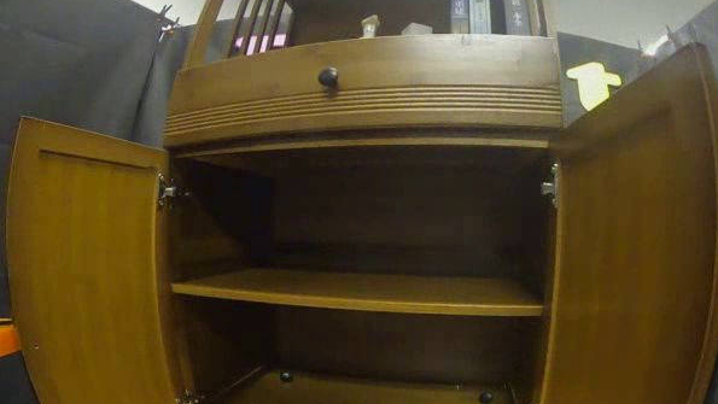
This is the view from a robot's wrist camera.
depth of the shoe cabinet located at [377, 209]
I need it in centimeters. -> The camera is 77.9 cm from the shoe cabinet located at [377, 209].
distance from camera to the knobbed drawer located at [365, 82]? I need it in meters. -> Roughly 0.474 m.
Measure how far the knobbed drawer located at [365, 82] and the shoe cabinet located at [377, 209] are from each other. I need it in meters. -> Approximately 0.360 m.
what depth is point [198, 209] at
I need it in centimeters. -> It's about 60.9 cm away.
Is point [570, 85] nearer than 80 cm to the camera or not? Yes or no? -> No.
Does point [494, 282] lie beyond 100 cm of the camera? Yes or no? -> No.
